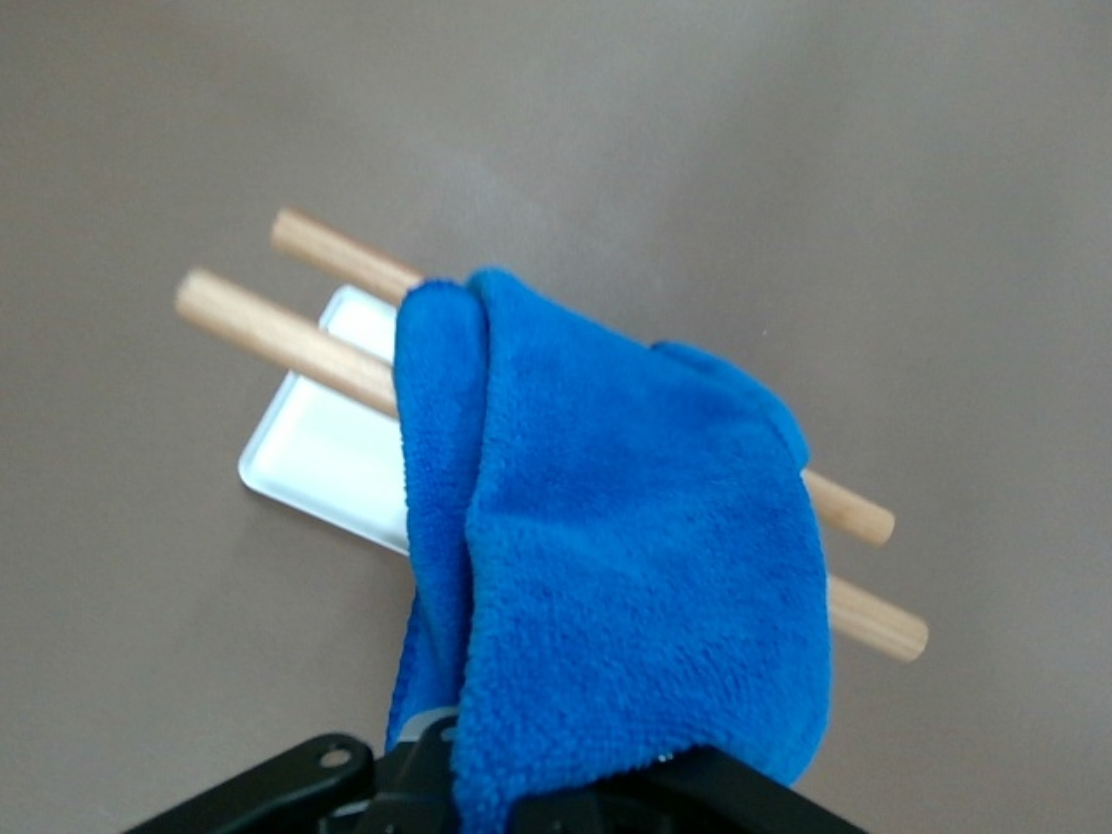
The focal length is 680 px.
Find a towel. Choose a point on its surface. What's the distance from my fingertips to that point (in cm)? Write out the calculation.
Where the fingertips would meet: pixel (519, 679), depth ≈ 16.4 cm
Towel: pixel (619, 607), depth ≈ 10.8 cm
Forward = object depth - fingertip depth = 10.8 - 16.4 = -5.6 cm
Right of the fingertips ≈ 2.0 cm
Down from the fingertips ≈ -3.3 cm
Distance = √(forward² + right² + down²) = √((-5.6)² + 2.0² + (-3.3)²) = 6.8 cm
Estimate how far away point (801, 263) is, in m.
0.385
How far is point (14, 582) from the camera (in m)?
0.270
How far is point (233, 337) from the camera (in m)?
0.181
